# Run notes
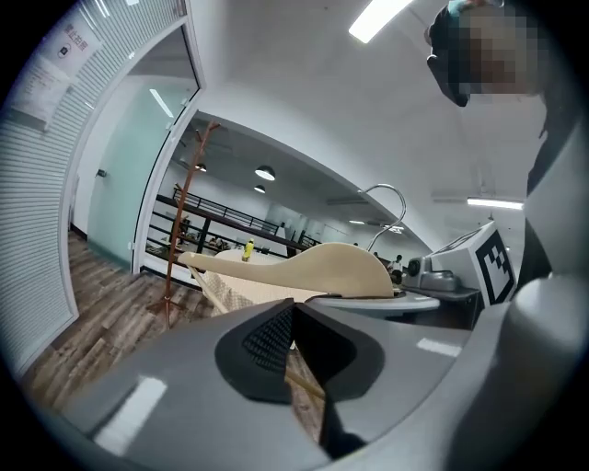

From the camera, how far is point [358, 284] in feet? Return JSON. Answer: {"value_ft": 0.4}
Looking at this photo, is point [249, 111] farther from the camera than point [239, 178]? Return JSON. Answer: {"value": false}
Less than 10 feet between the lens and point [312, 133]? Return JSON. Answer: {"value": true}
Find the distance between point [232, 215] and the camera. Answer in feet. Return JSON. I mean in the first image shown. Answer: {"value_ft": 23.7}
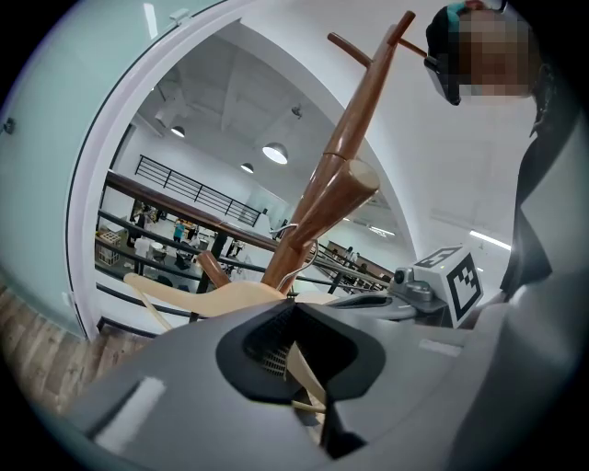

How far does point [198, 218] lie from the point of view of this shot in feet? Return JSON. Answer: {"value_ft": 2.3}
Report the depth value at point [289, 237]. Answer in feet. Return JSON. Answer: {"value_ft": 0.4}
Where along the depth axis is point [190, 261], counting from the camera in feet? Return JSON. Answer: {"value_ft": 16.9}
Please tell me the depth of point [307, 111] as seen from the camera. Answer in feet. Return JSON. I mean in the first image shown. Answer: {"value_ft": 5.6}
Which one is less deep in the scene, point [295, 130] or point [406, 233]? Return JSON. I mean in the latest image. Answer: {"value": "point [406, 233]"}
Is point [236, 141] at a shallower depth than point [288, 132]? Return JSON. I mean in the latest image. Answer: {"value": false}
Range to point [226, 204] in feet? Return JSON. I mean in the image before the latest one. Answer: {"value_ft": 23.0}
